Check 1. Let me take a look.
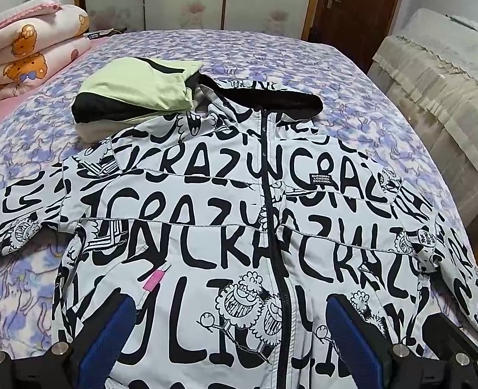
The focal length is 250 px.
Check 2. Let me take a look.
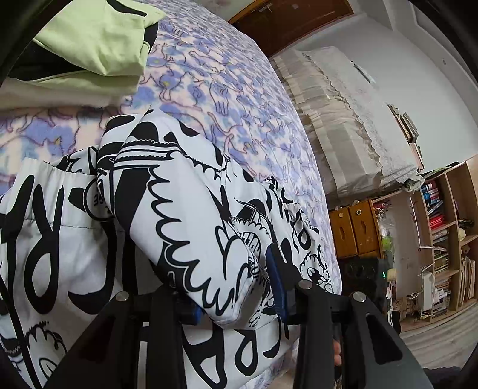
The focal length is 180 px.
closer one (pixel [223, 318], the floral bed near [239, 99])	Pixel [223, 318].
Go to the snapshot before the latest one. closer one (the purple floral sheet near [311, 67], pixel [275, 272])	Pixel [275, 272].
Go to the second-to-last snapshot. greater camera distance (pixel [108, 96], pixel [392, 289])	Pixel [108, 96].
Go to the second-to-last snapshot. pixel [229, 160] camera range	49cm.
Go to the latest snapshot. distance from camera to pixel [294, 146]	60cm.
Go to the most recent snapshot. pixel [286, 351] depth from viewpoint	24cm.
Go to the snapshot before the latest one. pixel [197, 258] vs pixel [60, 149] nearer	Pixel [197, 258].
